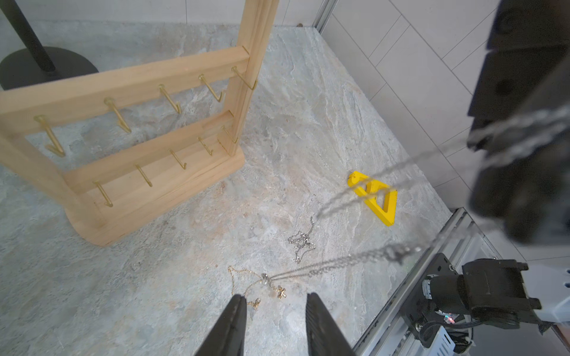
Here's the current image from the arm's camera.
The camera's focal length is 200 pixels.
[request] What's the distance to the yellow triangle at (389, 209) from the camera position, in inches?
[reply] 17.3 in
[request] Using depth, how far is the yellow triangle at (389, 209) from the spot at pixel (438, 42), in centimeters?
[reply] 41.4 cm
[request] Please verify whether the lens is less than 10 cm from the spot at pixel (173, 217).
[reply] no
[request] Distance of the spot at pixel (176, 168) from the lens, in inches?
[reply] 12.1 in
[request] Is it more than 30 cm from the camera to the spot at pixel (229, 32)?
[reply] yes
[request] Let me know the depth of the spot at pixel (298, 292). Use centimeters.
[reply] 31.5 cm
